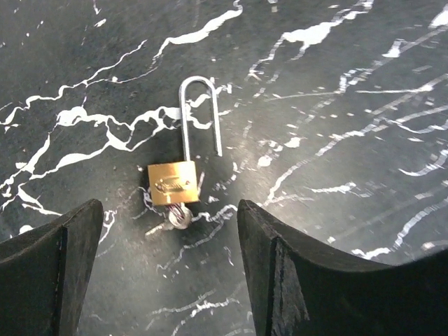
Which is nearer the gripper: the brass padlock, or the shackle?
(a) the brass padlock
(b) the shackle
a
